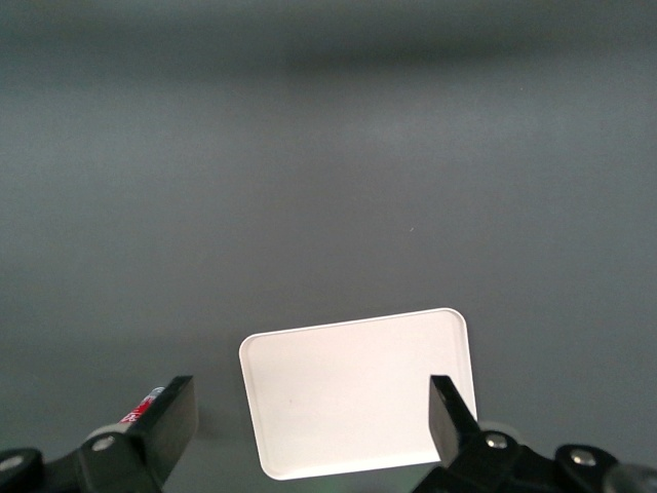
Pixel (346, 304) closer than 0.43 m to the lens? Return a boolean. False
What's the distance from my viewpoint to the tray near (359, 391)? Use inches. The tray near (359, 391) sits about 26.2 in away.
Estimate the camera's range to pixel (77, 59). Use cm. 62.1 cm or so.
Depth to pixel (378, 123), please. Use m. About 0.620 m from the camera.
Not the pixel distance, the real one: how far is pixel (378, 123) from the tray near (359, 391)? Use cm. approx 44.1 cm
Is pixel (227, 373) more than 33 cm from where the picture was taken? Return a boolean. True
